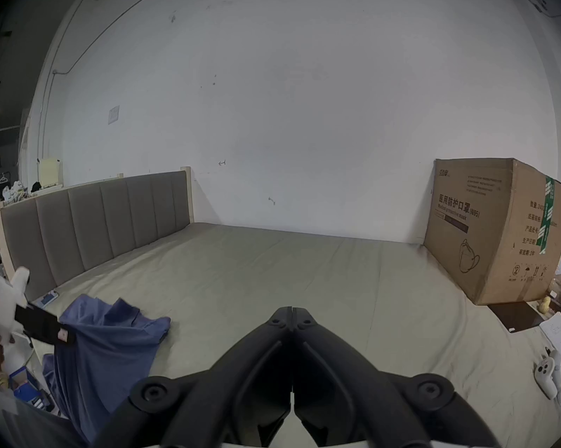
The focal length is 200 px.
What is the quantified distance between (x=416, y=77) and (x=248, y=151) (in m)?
1.095

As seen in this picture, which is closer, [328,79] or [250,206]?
[328,79]

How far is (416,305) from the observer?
481 mm

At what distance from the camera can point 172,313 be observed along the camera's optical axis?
45.6 cm

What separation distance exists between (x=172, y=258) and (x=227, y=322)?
0.470 metres

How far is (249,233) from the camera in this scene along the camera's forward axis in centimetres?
109.9

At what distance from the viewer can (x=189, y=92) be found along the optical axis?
1.117 m

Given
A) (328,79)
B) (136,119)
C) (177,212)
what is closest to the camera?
(328,79)

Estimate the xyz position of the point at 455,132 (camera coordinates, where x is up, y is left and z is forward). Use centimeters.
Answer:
(53.1, -98.6, 76.3)

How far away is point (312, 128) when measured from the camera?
100.2 centimetres

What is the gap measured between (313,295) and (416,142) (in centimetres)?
96.6

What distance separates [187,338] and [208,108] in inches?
50.53

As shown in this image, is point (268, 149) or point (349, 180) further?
point (268, 149)

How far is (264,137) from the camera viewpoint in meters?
1.086

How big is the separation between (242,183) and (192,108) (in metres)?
0.660

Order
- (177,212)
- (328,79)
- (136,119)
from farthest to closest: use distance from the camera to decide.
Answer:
(136,119), (177,212), (328,79)

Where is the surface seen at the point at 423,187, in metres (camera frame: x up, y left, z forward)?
(0.211, -0.798, 0.915)

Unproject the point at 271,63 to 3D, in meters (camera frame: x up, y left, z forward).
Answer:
(0.959, 0.065, 0.941)

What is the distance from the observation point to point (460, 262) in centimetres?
57.5

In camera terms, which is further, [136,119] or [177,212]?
[136,119]

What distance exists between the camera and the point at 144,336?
35.9 cm

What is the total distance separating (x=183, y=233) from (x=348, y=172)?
38.83 inches

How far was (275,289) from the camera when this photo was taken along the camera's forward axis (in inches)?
23.53
